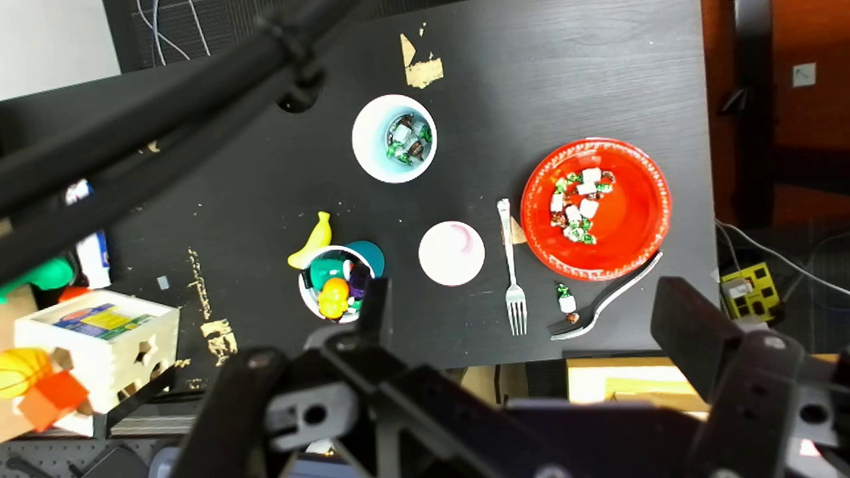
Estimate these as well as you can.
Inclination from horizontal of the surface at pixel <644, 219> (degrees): 52
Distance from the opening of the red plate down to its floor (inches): 1.8
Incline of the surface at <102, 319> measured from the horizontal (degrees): 87
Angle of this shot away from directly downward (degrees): 15
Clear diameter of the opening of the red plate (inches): 6.4
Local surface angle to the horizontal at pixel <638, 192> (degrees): 51
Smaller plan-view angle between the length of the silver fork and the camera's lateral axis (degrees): 79
